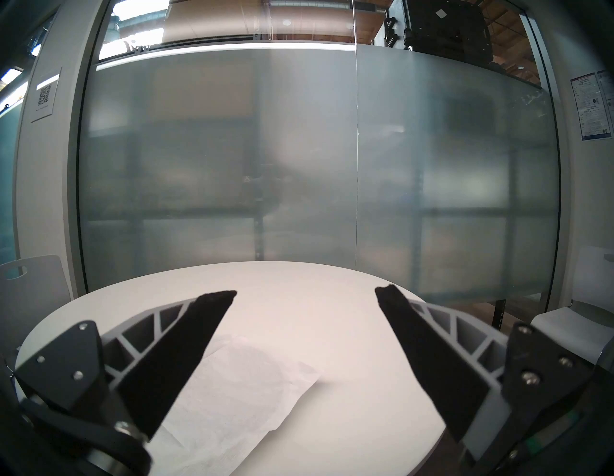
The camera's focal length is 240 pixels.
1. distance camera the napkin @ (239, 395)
Its depth is about 10.3 inches.
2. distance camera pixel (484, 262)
Its depth is about 43.6 inches.
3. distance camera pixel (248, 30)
Its depth is about 41.2 inches.
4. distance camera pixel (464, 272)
Its depth is about 43.6 inches.
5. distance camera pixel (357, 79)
Its depth is about 38.6 inches.
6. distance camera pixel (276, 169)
Its depth is about 40.2 inches.
